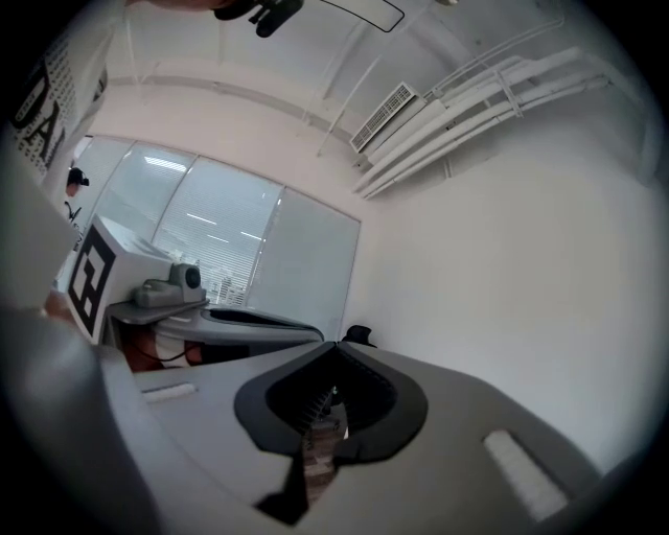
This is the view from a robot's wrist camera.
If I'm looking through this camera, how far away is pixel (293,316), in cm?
Close to 144.3 centimeters.
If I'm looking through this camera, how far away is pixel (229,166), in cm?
Close to 126.3 centimeters.
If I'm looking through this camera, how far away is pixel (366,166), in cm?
Close to 192.8 centimeters.
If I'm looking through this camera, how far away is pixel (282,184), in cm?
Close to 149.5 centimeters.
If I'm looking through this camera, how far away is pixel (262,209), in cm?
Close to 140.1 centimeters.
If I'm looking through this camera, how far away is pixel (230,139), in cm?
Close to 126.0 centimeters.
